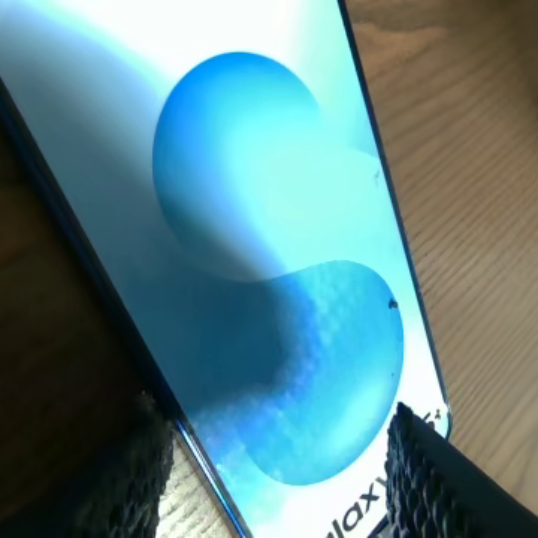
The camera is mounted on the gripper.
The Euclidean distance from the gripper fingertips to the phone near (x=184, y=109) is 6.5cm.
